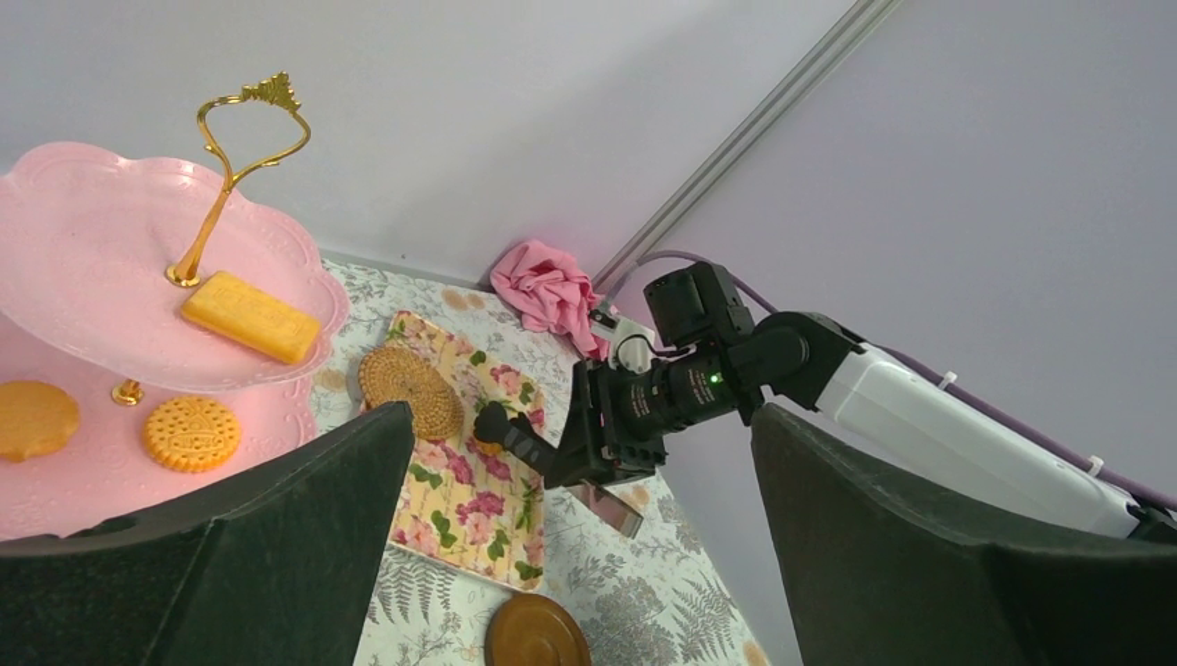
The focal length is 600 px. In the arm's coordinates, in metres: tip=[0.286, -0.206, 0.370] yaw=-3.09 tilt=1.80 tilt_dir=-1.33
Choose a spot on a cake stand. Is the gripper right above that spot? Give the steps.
Cake stand: at (104, 214)
Going straight down, the gripper lands: below the image
Error right in the image ≈ -0.174 m
Error up in the image ≈ 0.154 m
Image right, in the arm's axes = (cos(yaw), sin(yaw)) = (cos(-3.09), sin(-3.09)) = (-0.999, -0.052)
Image up, in the arm's axes = (-sin(yaw), cos(yaw)) = (0.052, -0.999)
Move = error right * image right + error up * image up = -0.174 * (-0.999, -0.052) + 0.154 * (0.052, -0.999) = (0.182, -0.145) m
New position = tip + move = (0.286, -0.206) + (0.182, -0.145) = (0.468, -0.351) m
Distance to move = sqrt(0.182^2 + (-0.145)^2) = 0.233 m
Lined up (within 0.02 m)? 0.233 >= 0.02, so no
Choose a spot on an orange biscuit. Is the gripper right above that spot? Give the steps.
Orange biscuit: at (189, 429)
Going straight down, the gripper lands: below the image
Error right in the image ≈ -0.094 m
Error up in the image ≈ 0.138 m
Image right, in the arm's axes = (cos(yaw), sin(yaw)) = (cos(-3.09), sin(-3.09)) = (-0.999, -0.052)
Image up, in the arm's axes = (-sin(yaw), cos(yaw)) = (0.052, -0.999)
Move = error right * image right + error up * image up = -0.094 * (-0.999, -0.052) + 0.138 * (0.052, -0.999) = (0.101, -0.133) m
New position = tip + move = (0.286, -0.206) + (0.101, -0.133) = (0.387, -0.339) m
Distance to move = sqrt(0.101^2 + (-0.133)^2) = 0.167 m
Lined up (within 0.02 m)? 0.167 >= 0.02, so no
